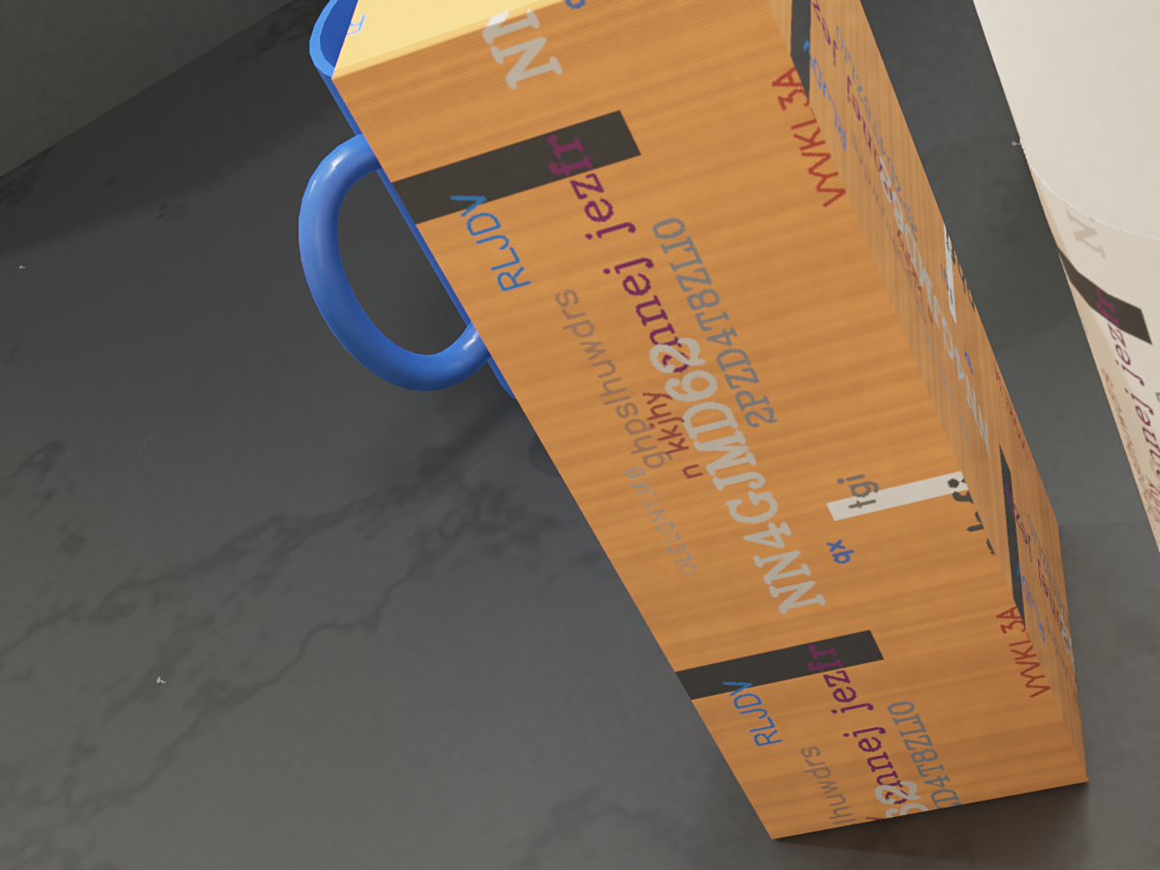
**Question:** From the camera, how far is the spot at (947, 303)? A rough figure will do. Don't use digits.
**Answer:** three hundred eighty millimetres

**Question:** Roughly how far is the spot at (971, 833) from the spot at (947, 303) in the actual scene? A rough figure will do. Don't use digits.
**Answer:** one hundred seven millimetres

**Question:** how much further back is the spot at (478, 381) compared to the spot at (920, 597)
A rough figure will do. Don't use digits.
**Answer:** two hundred twenty-two millimetres

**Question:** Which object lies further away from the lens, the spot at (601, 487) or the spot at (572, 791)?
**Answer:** the spot at (572, 791)

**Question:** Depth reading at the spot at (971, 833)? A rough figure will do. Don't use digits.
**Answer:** four hundred two millimetres

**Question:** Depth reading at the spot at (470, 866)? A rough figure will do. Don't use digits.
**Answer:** four hundred fifty-one millimetres

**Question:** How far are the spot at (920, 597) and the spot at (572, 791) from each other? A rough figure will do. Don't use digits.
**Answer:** one hundred nineteen millimetres

